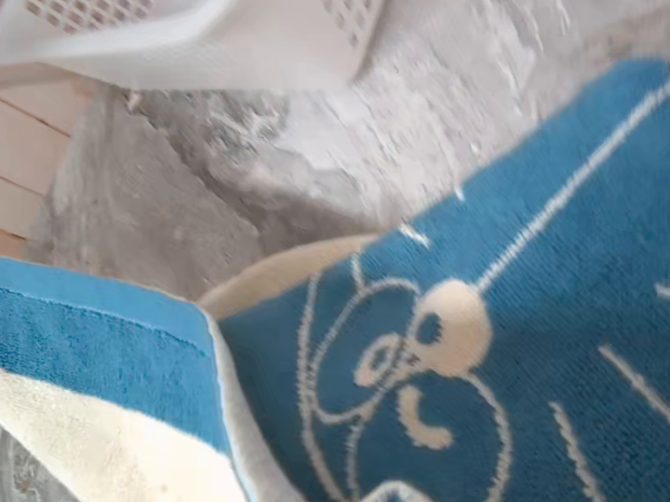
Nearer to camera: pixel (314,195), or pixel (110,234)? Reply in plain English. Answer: Closer: pixel (314,195)
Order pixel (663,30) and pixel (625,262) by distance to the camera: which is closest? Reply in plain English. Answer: It looks like pixel (625,262) is nearer.
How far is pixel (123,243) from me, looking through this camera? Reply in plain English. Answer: The depth is 45.0 cm.
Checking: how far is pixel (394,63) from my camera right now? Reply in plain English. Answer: 31.0 cm, roughly.
